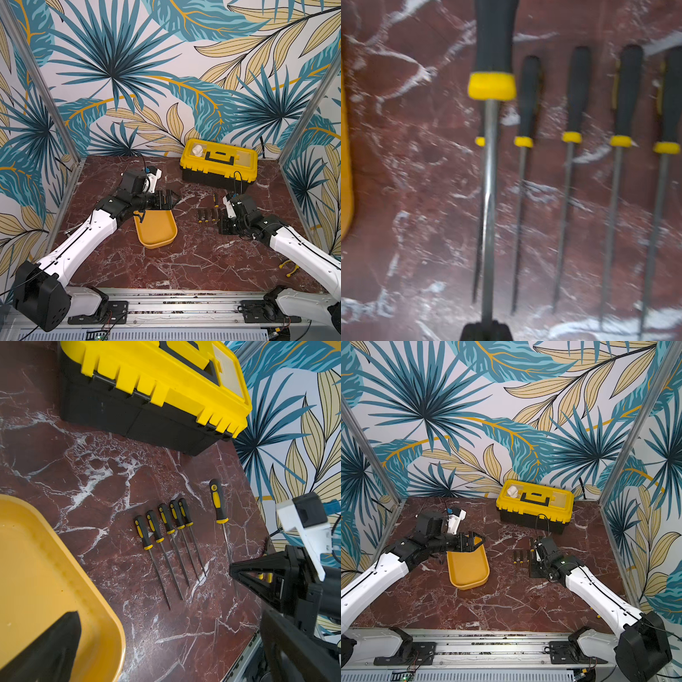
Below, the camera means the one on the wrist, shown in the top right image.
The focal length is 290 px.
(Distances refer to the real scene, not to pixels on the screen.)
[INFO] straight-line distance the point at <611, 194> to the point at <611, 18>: 118 millimetres
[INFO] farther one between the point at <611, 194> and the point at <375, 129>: the point at <375, 129>
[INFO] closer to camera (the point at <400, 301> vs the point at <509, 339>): the point at <509, 339>
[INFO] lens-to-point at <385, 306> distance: 248 millimetres
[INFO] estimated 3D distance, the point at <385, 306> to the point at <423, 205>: 91 millimetres
